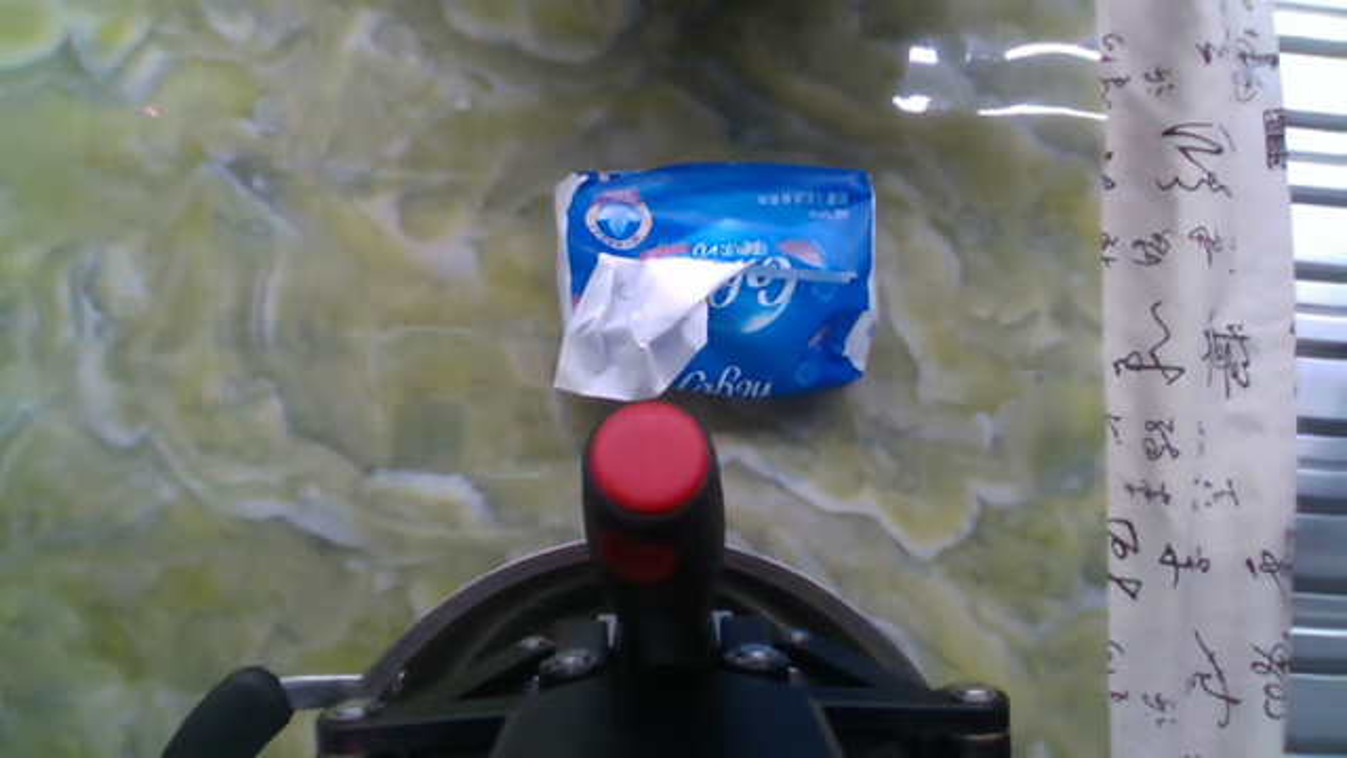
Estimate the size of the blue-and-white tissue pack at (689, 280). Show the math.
Physical size ≈ 14.1 cm
Edge pixels: (559, 283), (872, 277)
Size in pixels = sqrt((872 - 559)^2 + (283 - 277)^2) = 313 px
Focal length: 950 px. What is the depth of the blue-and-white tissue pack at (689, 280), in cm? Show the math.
Distance from the camera = focal length * physical size / size in pixels = 950 * 14.1 / 313 = 42.8 cm
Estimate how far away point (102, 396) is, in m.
0.441
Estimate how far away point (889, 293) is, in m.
0.473
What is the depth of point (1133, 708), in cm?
46.3
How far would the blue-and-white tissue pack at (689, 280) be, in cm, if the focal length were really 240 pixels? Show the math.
Distance from the camera = focal length * physical size / size in pixels = 240 * 14.1 / 313 = 10.8 cm
